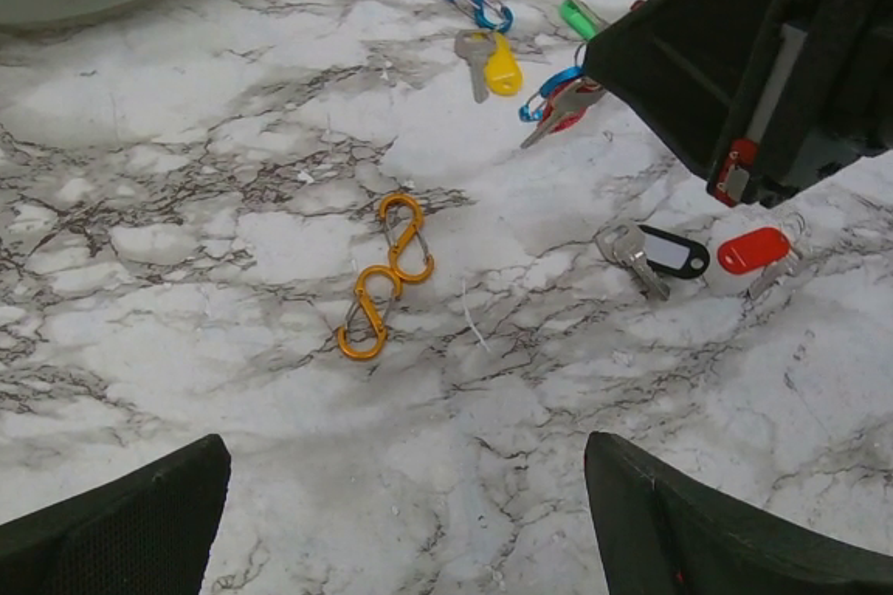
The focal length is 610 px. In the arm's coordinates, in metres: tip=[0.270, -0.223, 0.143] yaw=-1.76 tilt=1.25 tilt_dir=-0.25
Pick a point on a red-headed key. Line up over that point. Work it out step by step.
Red-headed key: at (751, 248)
Where the gripper would land: (366, 519)
Error right in the picture ≈ 0.219 m
Error up in the picture ≈ 0.158 m
Picture right, in the arm's axes = (cos(yaw), sin(yaw)) = (cos(-1.76), sin(-1.76)) = (-0.188, -0.982)
Picture up, in the arm's axes = (-sin(yaw), cos(yaw)) = (0.982, -0.188)
Move = error right * picture right + error up * picture up = 0.219 * (-0.188, -0.982) + 0.158 * (0.982, -0.188) = (0.114, -0.245) m
New position = tip + move = (0.270, -0.223) + (0.114, -0.245) = (0.384, -0.468) m
Length of the move = sqrt(0.114^2 + (-0.245)^2) = 0.270 m
Lined up before moving (within 0.02 m)? 0.270 >= 0.02, so no
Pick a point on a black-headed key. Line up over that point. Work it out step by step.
Black-headed key: at (661, 250)
Where the gripper would land: (366, 519)
Error right in the picture ≈ 0.154 m
Error up in the picture ≈ 0.146 m
Picture right, in the arm's axes = (cos(yaw), sin(yaw)) = (cos(-1.76), sin(-1.76)) = (-0.188, -0.982)
Picture up, in the arm's axes = (-sin(yaw), cos(yaw)) = (0.982, -0.188)
Move = error right * picture right + error up * picture up = 0.154 * (-0.188, -0.982) + 0.146 * (0.982, -0.188) = (0.114, -0.179) m
New position = tip + move = (0.270, -0.223) + (0.114, -0.179) = (0.384, -0.402) m
Length of the move = sqrt(0.114^2 + (-0.179)^2) = 0.212 m
Lined up before moving (within 0.02 m)? 0.212 >= 0.02, so no
